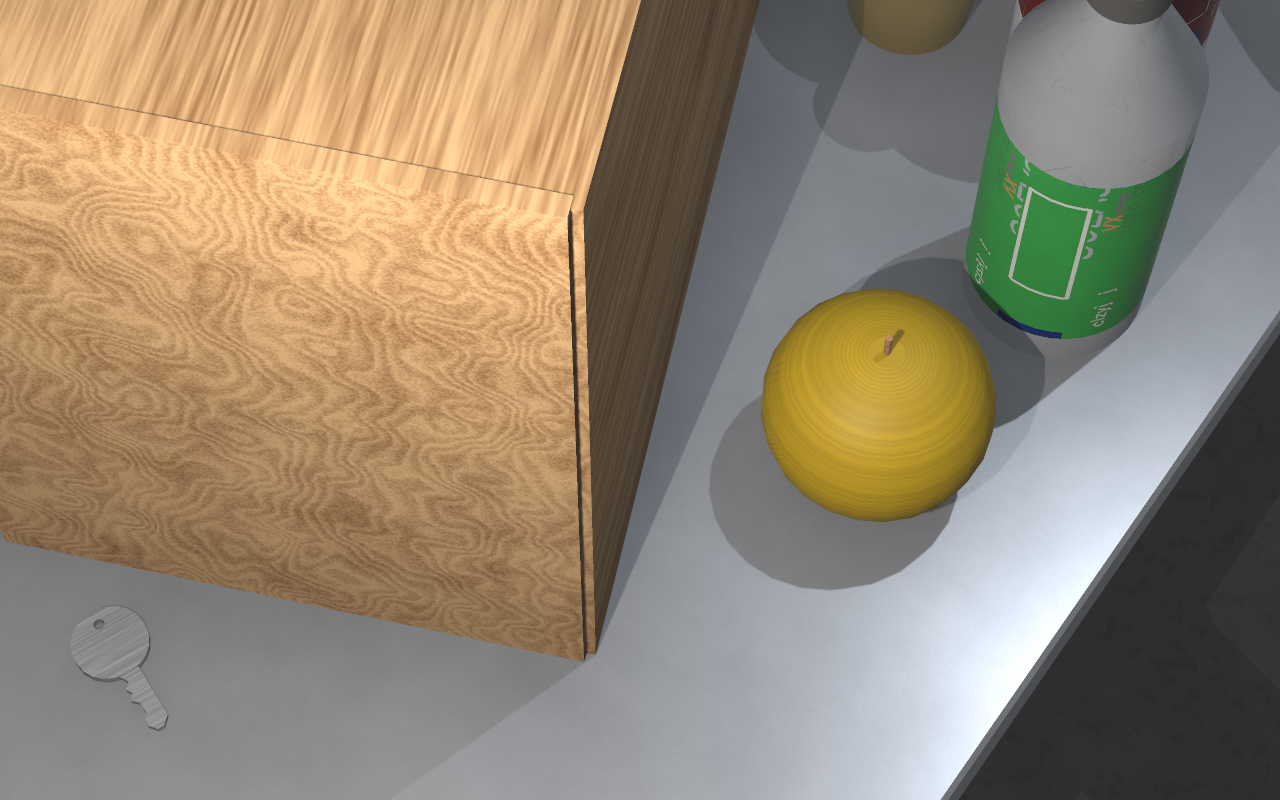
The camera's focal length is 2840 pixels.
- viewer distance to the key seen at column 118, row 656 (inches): 39.8
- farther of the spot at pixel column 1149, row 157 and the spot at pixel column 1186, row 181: spot at pixel column 1186, row 181
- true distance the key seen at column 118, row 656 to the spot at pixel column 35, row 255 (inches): 8.7
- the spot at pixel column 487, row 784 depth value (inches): 39.1
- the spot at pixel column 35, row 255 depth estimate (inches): 32.8
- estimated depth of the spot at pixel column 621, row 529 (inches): 40.1
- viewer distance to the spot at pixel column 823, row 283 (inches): 42.9
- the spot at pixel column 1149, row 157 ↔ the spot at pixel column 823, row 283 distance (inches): 6.8
